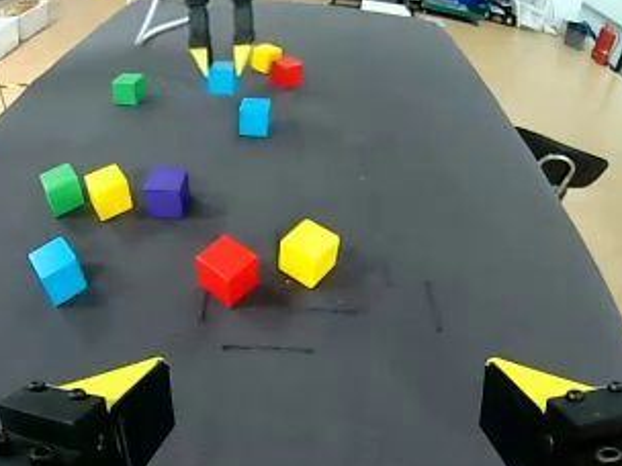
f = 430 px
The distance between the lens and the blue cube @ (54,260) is 0.24 m.
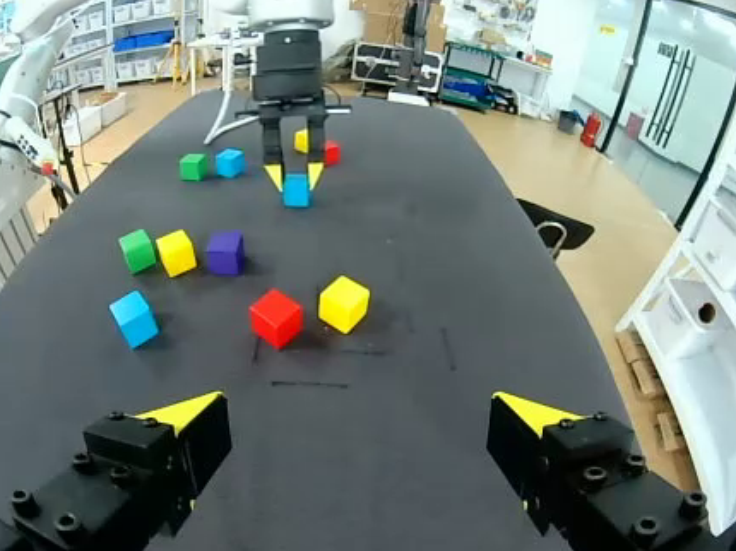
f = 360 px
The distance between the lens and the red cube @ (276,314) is 0.27 m.
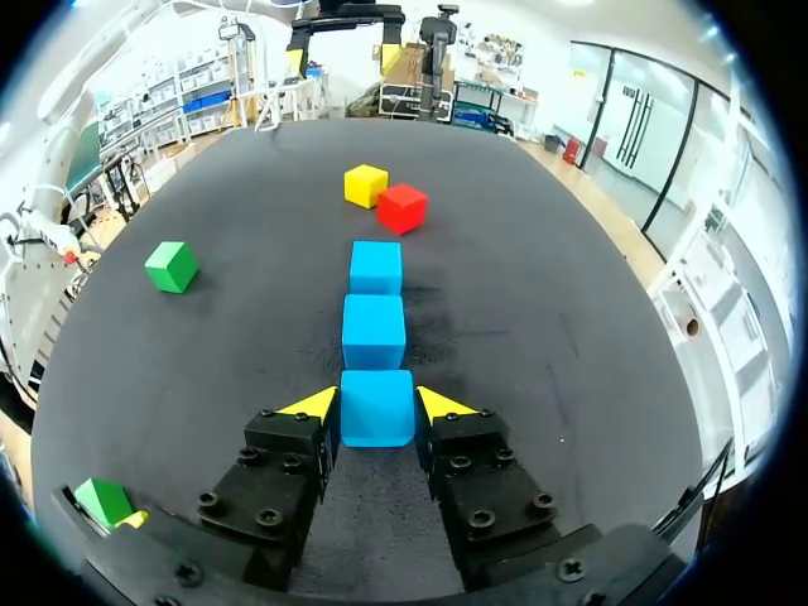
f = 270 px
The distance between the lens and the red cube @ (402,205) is 0.20 m.
